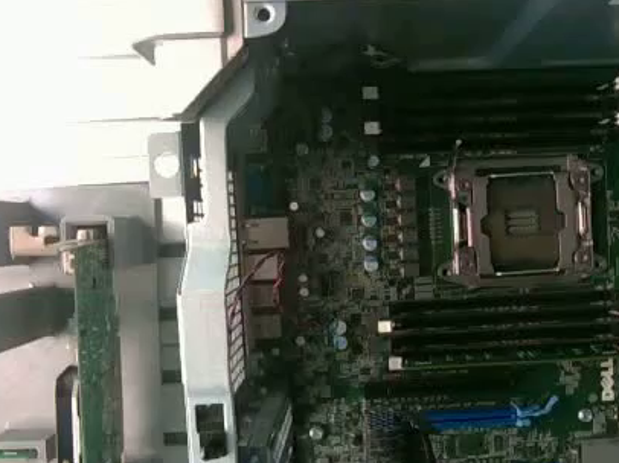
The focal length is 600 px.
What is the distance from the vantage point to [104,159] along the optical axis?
38.8 centimetres

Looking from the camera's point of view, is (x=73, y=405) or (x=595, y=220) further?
(x=595, y=220)

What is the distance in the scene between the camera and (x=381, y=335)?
1.128 ft

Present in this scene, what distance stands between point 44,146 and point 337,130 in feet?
0.603

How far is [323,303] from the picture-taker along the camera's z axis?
358 millimetres

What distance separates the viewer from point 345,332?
35.8cm

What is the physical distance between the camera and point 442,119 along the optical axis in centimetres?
35.2

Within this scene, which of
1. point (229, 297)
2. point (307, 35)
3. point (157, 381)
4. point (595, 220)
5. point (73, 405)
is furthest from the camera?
point (157, 381)

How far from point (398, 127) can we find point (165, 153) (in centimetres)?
16.6

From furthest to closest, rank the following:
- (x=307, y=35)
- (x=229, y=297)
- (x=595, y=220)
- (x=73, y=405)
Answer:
(x=595, y=220) → (x=73, y=405) → (x=307, y=35) → (x=229, y=297)

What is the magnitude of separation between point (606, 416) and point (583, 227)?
118mm

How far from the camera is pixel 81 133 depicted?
1.275 feet

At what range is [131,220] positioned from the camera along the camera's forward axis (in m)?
0.363

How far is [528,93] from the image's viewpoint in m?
0.348

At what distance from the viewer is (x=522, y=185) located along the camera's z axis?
0.349 metres

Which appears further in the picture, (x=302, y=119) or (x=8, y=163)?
(x=8, y=163)

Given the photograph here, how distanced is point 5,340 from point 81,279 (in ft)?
0.200

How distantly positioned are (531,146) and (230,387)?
236mm

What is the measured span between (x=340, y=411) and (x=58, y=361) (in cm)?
17.8

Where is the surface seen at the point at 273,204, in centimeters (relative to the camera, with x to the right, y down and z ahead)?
(-2.0, -1.5, 35.3)

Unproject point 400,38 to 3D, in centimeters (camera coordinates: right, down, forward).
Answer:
(4.4, -9.3, 29.0)

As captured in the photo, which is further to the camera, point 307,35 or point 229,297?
point 307,35

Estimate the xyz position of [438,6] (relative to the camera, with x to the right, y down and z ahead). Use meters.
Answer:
(0.050, -0.088, 0.231)
